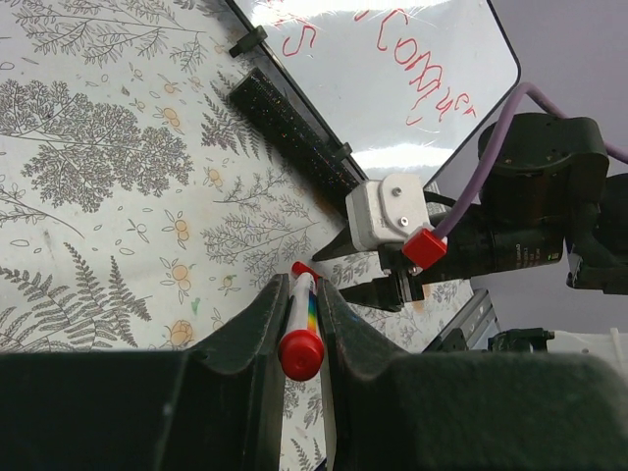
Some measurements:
The black bar seen at (294, 128) is farther from the camera than the marker seen at (300, 334) by 29 cm.
The point at (300, 211) sits 41 cm from the camera.
The depth of the point at (527, 278) exceeds that of the point at (190, 339) by 46 cm.
Comparing the point at (101, 240) and the point at (291, 353), the smaller distance from the camera belongs to the point at (291, 353).
Between the point at (30, 133) and the point at (459, 48), the one that lies farther from the camera is the point at (459, 48).
